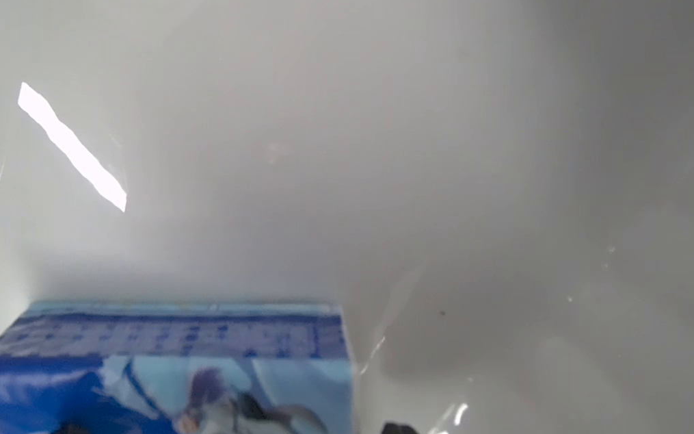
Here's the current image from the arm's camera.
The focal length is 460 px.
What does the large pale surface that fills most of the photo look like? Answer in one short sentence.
It is smooth and glossy, with bright reflections and a few small specks.
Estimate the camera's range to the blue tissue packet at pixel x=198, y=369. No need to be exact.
The range from the camera to the blue tissue packet at pixel x=198, y=369 is 9 centimeters.
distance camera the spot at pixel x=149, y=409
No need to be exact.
The camera is separated from the spot at pixel x=149, y=409 by 9 centimeters.
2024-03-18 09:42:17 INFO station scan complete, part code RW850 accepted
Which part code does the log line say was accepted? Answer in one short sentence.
The accepted part code was RW850.
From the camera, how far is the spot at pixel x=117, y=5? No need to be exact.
Looking through the camera, the spot at pixel x=117, y=5 is about 7 centimeters away.
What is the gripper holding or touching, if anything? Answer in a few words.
Nothing that can be seen.
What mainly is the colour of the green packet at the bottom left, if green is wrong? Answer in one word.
Blue
